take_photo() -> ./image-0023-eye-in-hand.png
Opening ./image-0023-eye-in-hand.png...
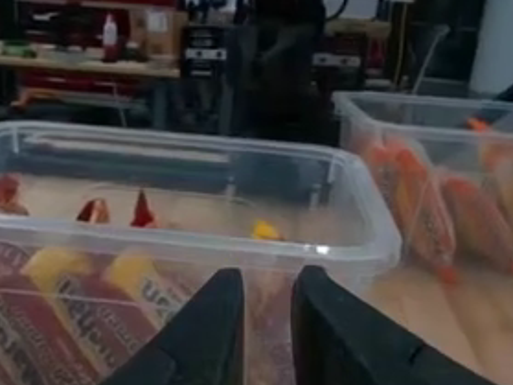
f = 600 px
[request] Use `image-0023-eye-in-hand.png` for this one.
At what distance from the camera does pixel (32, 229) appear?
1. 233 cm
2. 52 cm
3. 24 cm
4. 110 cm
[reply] 3.
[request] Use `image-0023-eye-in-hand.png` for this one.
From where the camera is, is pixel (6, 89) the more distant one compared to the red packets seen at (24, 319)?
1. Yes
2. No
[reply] 1.
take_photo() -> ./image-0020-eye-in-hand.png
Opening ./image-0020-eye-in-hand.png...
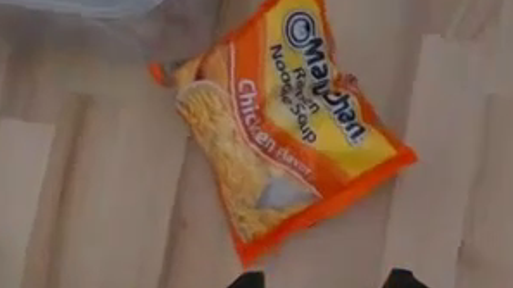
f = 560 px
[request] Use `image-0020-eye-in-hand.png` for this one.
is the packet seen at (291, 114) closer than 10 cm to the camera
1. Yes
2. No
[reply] 2.
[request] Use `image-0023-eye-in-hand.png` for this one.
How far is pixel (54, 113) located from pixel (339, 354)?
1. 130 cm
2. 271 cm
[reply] 2.
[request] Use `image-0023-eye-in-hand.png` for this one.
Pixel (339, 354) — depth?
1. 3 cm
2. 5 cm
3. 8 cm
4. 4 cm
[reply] 3.
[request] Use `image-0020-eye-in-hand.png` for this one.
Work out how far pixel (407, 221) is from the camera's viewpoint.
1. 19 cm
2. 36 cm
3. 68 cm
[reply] 2.
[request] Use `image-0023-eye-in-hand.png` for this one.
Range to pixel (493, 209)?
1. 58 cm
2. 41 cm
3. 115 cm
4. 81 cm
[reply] 1.
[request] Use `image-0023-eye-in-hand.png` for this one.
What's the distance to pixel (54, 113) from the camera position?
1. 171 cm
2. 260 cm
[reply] 2.
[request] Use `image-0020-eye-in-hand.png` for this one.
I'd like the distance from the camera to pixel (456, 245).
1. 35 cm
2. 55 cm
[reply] 1.
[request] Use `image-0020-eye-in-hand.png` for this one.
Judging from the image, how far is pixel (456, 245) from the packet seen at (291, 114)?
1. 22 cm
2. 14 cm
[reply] 2.
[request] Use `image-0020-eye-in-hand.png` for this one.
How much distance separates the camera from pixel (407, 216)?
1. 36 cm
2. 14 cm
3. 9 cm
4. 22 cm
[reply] 1.
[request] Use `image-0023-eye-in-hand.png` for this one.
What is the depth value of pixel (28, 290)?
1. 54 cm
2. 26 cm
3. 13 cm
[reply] 2.
